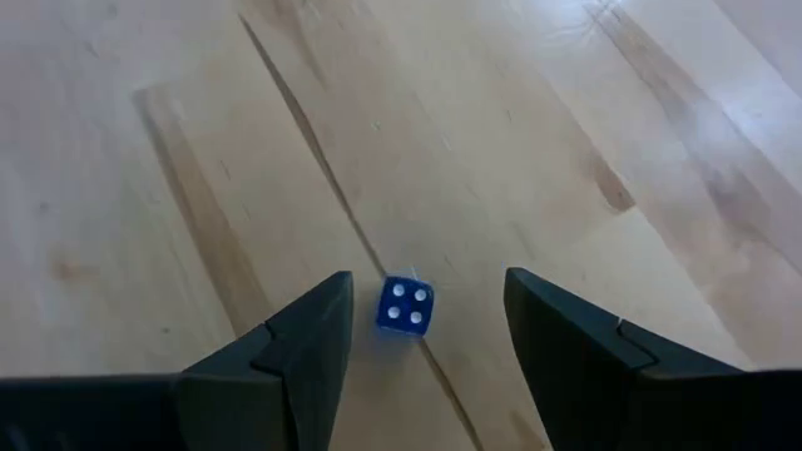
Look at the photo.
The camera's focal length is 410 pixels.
Any idea how wide the much smaller blue die is? Use cm. 1.4 centimeters
From where this photo was taken, how far away is the much smaller blue die? Use cm. 10.8 centimeters
